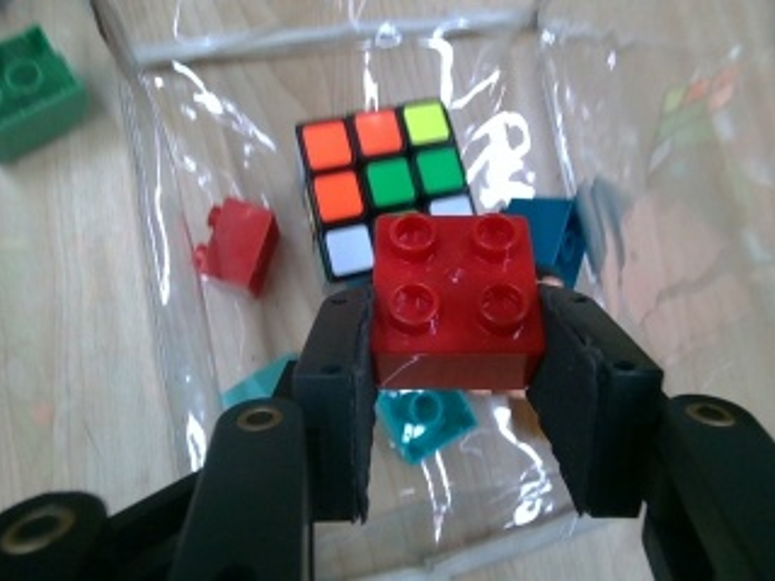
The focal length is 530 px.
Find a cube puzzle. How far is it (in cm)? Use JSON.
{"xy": [381, 163], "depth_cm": 18.0}
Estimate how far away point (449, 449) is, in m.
0.226
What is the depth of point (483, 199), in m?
0.247
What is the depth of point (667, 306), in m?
0.255
